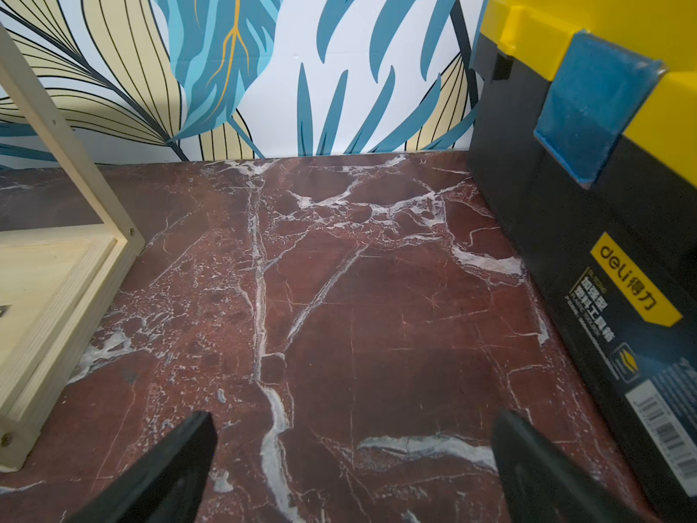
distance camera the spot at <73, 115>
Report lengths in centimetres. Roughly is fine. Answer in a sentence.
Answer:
The depth is 39cm.
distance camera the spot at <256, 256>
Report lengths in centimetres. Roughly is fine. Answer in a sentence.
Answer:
The depth is 28cm.
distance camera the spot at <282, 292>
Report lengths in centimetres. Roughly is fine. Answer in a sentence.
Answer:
The depth is 25cm.
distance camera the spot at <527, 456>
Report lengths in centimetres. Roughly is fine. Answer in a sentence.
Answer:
The depth is 8cm.
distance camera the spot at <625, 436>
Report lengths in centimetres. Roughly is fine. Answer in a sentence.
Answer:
The depth is 16cm.
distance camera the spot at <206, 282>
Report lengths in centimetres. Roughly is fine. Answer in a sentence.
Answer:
The depth is 26cm.
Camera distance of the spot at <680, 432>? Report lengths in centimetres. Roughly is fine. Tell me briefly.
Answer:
Somewhere near 13cm.
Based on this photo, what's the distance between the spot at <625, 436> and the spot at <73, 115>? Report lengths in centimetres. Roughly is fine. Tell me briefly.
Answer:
Around 62cm, point to point.
